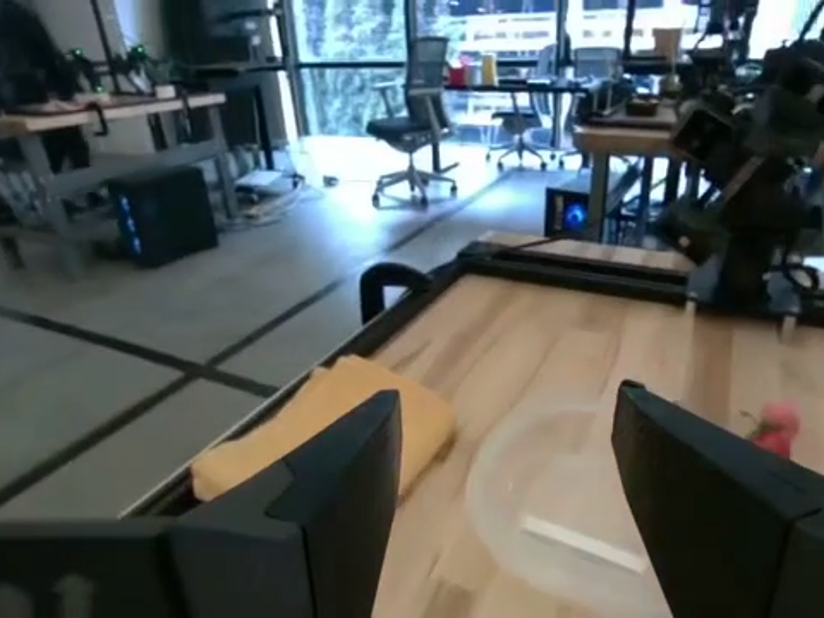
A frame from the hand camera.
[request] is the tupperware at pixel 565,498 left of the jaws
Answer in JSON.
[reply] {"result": false}
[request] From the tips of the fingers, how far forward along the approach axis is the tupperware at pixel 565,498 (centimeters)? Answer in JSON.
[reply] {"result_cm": 24.3}
